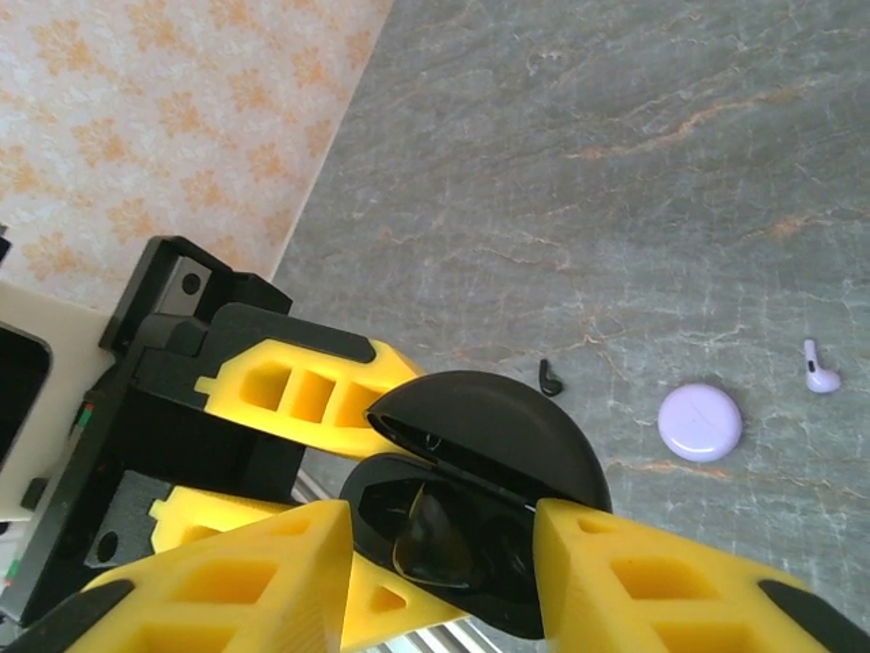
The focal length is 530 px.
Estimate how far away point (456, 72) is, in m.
0.588
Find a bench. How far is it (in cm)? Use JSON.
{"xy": [611, 165], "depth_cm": 44.0}
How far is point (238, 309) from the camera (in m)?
0.123
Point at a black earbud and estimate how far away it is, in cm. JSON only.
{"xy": [549, 377], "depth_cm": 42.6}
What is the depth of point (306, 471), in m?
0.575
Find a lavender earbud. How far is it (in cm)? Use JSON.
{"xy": [817, 369], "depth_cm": 30.8}
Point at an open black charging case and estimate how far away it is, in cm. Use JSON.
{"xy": [488, 436], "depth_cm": 8.8}
